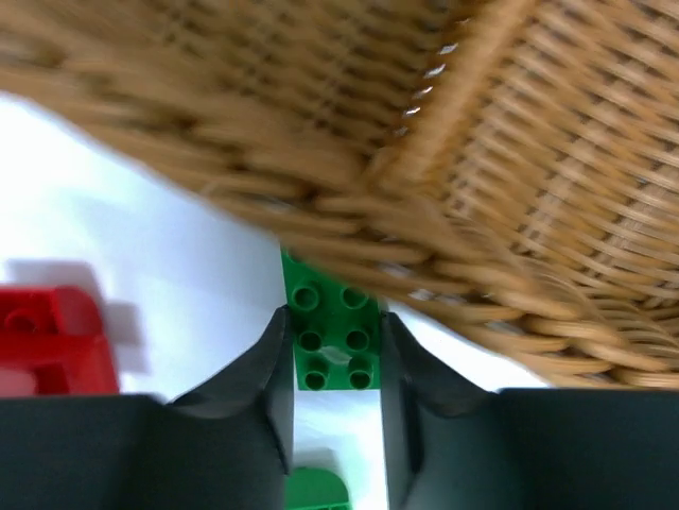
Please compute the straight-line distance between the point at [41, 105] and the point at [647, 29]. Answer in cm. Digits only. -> 14.4
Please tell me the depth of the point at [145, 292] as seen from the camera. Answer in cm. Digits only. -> 15.4
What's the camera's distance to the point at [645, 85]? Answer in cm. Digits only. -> 11.4
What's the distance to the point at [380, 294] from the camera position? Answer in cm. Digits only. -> 8.1
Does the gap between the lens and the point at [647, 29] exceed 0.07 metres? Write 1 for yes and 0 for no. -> 1
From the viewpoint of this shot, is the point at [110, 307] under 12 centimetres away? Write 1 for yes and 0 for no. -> 0
